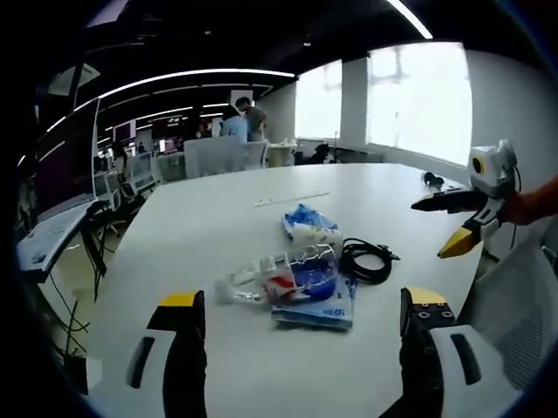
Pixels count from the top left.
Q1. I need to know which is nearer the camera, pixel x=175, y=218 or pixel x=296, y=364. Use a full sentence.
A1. Comparing pixel x=175, y=218 with pixel x=296, y=364, the nearer to the camera is pixel x=296, y=364.

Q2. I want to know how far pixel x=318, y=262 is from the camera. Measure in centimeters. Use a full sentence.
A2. The camera is separated from pixel x=318, y=262 by 26.5 centimetres.

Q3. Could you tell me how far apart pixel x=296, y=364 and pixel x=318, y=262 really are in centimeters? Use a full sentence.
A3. Pixel x=296, y=364 and pixel x=318, y=262 sit about 14.9 centimetres from each other.

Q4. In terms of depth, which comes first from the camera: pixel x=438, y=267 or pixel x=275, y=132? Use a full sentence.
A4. In the comparison between pixel x=438, y=267 and pixel x=275, y=132, the closer to the camera is pixel x=438, y=267.

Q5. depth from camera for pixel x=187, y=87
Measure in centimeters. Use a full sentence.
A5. Seen from the camera, pixel x=187, y=87 lies at a depth of 331.4 centimetres.

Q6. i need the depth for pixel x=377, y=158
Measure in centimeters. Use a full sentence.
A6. Pixel x=377, y=158 is at a depth of 240.7 centimetres.

